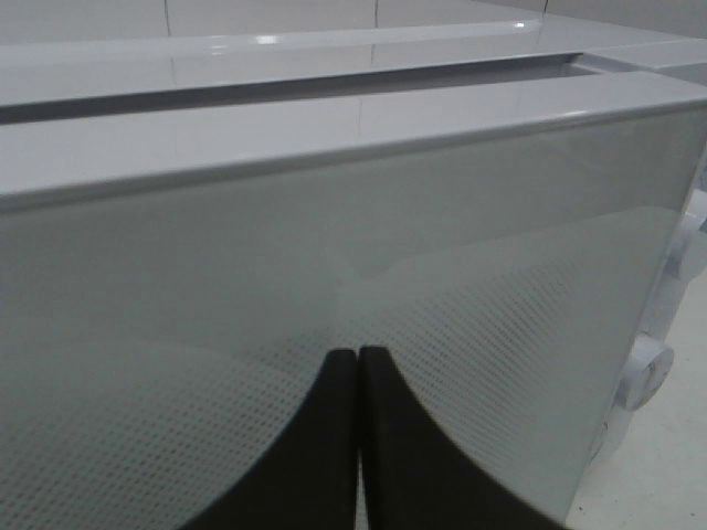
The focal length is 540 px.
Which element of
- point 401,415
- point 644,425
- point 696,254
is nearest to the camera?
point 401,415

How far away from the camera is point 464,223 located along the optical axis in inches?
5.07

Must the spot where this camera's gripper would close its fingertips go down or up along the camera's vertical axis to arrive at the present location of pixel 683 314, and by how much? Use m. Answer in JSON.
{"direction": "down", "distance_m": 0.035}

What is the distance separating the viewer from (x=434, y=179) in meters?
0.119

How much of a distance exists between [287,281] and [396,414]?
0.036 metres

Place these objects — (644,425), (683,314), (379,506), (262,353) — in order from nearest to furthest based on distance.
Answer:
(379,506) → (262,353) → (644,425) → (683,314)

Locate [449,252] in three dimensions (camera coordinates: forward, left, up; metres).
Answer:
(0.130, -0.023, -0.003)

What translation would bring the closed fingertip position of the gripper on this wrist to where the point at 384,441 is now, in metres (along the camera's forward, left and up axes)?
(-0.039, -0.005, 0.002)

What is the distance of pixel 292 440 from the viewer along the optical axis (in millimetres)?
82

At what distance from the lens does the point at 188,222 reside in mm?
96

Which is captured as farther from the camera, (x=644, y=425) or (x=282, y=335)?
(x=644, y=425)

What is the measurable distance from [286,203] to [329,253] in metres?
0.016

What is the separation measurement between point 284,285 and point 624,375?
0.211 meters

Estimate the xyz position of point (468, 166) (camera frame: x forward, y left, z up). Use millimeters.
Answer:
(122, -26, 17)

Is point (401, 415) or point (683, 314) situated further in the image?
point (683, 314)

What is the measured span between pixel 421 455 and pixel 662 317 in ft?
0.843

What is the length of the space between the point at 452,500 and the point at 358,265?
0.195ft

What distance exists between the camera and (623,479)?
341mm

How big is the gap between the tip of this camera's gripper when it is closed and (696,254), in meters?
0.182

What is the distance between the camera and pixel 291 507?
6.6cm

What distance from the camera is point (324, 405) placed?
92mm

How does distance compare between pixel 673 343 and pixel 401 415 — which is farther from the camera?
pixel 673 343

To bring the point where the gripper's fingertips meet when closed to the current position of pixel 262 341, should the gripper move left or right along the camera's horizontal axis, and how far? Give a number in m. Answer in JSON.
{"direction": "left", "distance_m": 0.019}

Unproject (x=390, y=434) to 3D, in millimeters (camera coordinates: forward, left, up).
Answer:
(83, -6, -29)

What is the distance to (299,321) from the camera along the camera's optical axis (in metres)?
0.117

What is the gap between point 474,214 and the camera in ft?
0.423
